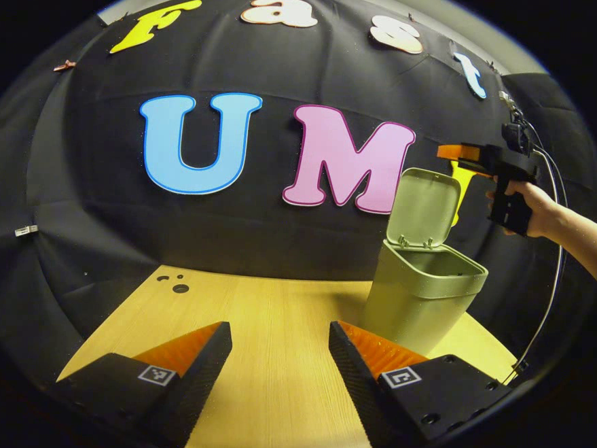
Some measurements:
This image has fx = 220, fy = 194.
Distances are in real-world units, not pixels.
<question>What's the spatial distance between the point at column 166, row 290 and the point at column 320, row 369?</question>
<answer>Approximately 484 millimetres.</answer>
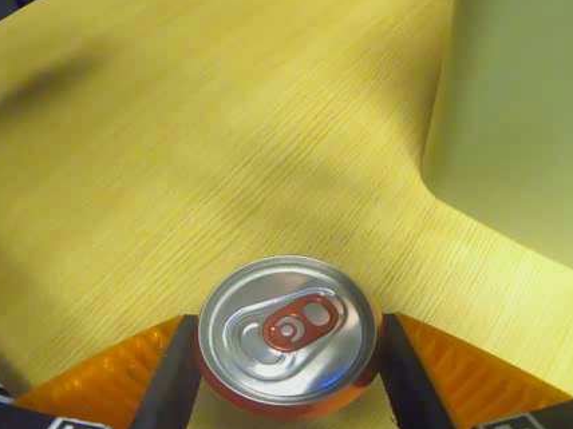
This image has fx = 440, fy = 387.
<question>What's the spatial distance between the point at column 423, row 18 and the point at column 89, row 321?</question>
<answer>Approximately 464 millimetres.</answer>
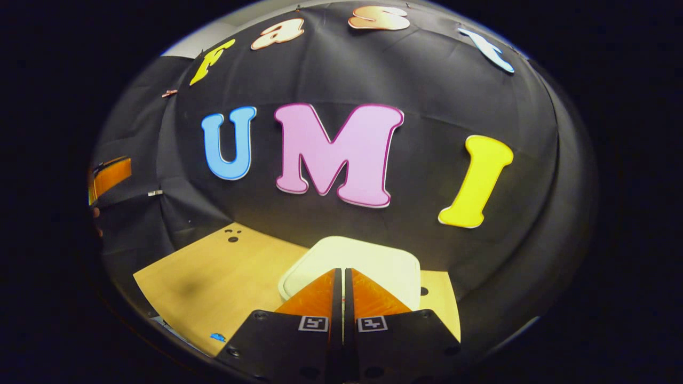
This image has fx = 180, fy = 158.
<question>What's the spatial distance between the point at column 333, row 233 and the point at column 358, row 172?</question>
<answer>Approximately 269 millimetres.</answer>
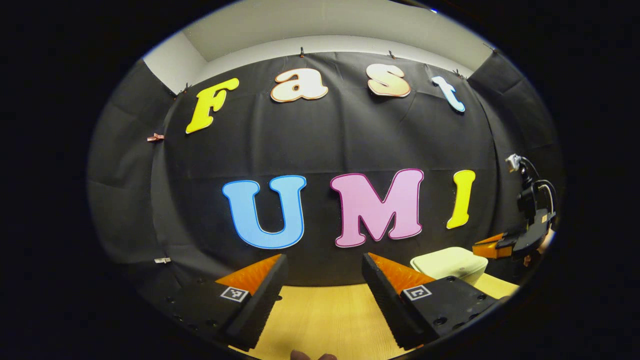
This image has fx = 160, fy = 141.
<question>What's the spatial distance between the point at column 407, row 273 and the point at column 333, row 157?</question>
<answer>Approximately 458 millimetres.</answer>
